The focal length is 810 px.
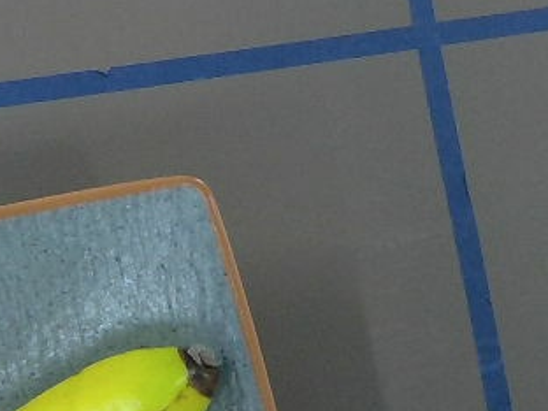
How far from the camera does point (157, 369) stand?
249 mm

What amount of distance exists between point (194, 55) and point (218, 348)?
0.414 feet

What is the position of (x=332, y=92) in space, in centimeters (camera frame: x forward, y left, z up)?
(33.8, -2.4, 4.7)

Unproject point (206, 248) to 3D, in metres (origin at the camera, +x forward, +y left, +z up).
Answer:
(0.263, 0.022, -0.014)

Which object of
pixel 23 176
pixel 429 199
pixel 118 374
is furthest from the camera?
pixel 429 199

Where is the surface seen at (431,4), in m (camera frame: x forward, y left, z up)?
(0.346, -0.067, 0.086)

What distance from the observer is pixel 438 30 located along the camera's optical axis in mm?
345

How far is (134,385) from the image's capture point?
9.70 inches

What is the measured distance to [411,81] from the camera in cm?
34.2

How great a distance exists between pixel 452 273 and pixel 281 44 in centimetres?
11.8

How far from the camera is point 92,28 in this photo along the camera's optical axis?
32.6 centimetres

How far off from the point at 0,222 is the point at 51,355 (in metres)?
0.050

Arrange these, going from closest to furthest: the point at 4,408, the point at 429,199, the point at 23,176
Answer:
the point at 4,408
the point at 23,176
the point at 429,199

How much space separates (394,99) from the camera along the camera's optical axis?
0.341 metres

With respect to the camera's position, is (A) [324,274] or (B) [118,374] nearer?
(B) [118,374]

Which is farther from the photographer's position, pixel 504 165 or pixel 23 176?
pixel 504 165

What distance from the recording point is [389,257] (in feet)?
1.102

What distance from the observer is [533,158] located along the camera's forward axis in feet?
1.138

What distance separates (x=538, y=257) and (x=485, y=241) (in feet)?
0.077

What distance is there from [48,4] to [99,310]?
0.132 metres

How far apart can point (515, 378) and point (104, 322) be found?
0.563 feet

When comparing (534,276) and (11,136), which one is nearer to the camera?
(11,136)

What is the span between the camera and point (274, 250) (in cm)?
33.0
